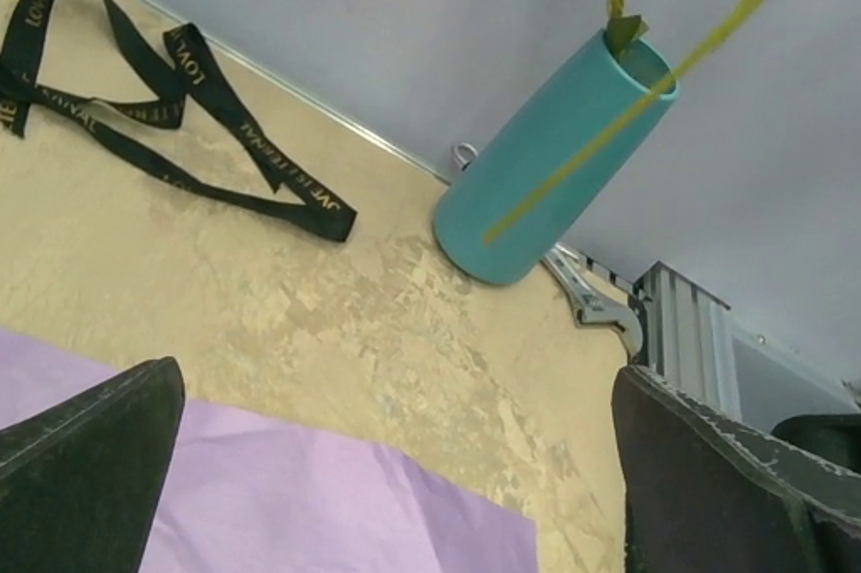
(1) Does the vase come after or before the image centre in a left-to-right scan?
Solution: after
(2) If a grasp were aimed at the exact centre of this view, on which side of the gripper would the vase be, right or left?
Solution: right
